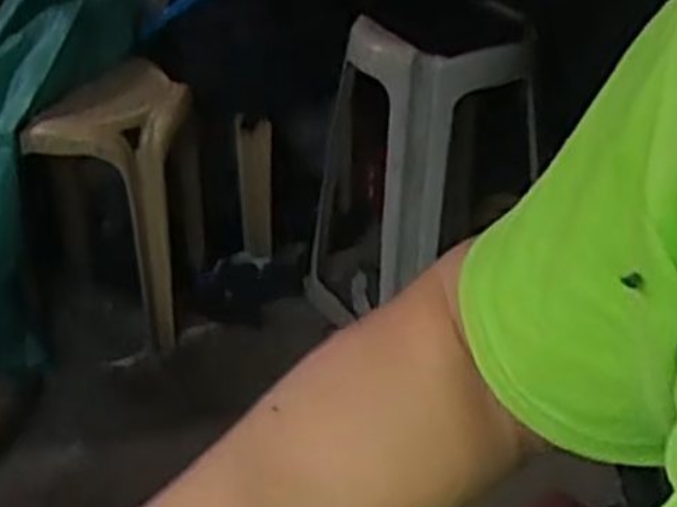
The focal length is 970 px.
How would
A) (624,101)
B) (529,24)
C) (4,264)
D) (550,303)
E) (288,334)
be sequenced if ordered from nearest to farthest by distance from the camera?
(624,101) → (550,303) → (529,24) → (4,264) → (288,334)

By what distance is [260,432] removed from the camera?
362 millimetres

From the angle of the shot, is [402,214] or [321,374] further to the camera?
[402,214]

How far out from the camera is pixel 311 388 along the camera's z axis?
0.374 metres

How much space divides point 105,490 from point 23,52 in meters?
0.730

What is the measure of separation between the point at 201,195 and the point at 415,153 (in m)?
0.657

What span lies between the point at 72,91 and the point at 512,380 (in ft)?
4.262

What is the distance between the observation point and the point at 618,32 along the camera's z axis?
145.3 centimetres

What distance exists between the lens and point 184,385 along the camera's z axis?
1674 millimetres

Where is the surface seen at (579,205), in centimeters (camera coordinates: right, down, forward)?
(6.9, -1.4, 28.3)

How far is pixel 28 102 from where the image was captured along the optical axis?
1472 mm

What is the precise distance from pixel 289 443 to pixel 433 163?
1.116 meters

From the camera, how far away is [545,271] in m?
0.304

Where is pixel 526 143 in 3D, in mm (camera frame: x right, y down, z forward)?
(303, -179, 1588)

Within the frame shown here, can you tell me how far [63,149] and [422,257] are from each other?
588 mm

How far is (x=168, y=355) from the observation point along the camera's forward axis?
5.538ft

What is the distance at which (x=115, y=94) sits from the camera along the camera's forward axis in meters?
1.509

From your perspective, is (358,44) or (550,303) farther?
(358,44)

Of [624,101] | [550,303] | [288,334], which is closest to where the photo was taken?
[624,101]

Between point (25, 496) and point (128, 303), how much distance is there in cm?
40.9

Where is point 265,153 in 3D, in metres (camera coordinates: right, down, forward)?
(-0.147, -0.202, 1.931)

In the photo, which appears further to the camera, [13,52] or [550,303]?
[13,52]

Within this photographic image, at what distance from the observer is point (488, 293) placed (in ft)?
1.130
